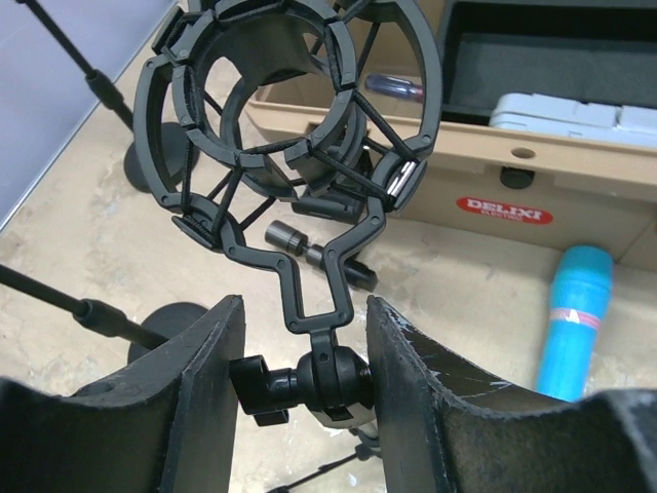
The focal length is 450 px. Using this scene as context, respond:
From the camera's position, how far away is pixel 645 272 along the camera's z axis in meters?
0.406

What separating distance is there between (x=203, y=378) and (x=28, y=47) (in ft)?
2.494

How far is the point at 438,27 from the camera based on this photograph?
0.478 meters

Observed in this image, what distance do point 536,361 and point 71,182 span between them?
0.630 m

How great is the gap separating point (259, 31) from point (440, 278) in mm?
346

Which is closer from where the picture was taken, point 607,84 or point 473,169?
point 473,169

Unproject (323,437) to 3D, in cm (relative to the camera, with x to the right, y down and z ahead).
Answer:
(-0.5, 17.2, 39.9)

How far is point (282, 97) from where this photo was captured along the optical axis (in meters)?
0.402

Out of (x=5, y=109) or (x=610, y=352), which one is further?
(x=5, y=109)

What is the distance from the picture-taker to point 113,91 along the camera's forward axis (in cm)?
49.4

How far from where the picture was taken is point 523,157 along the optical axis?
0.296 meters

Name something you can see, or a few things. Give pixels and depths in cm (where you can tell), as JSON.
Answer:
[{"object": "blue microphone", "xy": [574, 318], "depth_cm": 36.6}, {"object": "small black adapter", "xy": [317, 253]}, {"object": "ring shock mount", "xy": [288, 113]}]

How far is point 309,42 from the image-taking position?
152 mm

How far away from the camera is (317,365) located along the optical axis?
0.108m

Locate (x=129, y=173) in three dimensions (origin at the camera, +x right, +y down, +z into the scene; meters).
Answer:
(-0.268, -0.099, 0.590)

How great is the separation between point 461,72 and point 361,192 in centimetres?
38.3

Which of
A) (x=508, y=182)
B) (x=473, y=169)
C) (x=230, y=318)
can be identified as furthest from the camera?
(x=508, y=182)

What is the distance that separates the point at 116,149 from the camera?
0.634m
